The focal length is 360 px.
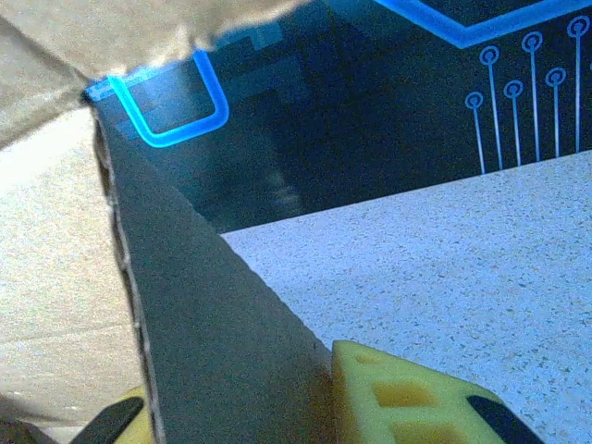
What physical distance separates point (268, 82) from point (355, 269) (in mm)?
227

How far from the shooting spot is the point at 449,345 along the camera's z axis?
9.59 inches

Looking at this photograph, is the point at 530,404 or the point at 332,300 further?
the point at 332,300

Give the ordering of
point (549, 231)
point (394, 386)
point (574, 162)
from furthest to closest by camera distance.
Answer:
point (574, 162)
point (549, 231)
point (394, 386)

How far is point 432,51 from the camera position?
1.170 feet

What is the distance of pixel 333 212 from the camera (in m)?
0.460

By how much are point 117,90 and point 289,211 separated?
0.261 meters

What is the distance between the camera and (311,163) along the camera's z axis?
44.2 centimetres

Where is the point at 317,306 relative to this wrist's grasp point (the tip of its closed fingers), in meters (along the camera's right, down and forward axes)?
(0.017, 0.037, 0.230)

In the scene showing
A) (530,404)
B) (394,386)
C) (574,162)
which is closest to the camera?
(394,386)

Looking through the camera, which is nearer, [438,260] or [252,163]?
[438,260]

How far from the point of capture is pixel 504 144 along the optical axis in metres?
0.389

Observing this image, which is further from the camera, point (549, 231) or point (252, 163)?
point (252, 163)

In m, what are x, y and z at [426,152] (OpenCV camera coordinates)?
(0.147, -0.083, 0.410)

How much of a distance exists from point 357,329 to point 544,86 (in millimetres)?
303

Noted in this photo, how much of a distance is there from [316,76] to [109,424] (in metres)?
0.388

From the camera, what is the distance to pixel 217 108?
42.9 centimetres

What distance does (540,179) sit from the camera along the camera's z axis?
1.191 ft

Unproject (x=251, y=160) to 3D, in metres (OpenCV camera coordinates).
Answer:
(-0.058, -0.082, 0.456)

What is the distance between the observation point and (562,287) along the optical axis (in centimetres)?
25.0

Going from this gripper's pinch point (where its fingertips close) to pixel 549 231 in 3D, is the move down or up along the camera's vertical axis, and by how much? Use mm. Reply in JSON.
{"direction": "up", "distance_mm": 30}

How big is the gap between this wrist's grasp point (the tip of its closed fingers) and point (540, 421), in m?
0.171

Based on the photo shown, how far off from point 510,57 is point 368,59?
13.5 centimetres

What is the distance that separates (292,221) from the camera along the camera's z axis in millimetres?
477

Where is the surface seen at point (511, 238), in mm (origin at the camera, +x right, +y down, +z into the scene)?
(184, 11, 308)

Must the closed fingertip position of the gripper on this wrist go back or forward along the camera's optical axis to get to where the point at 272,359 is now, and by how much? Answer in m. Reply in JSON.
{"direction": "back", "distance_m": 0.022}

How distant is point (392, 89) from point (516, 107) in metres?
0.127
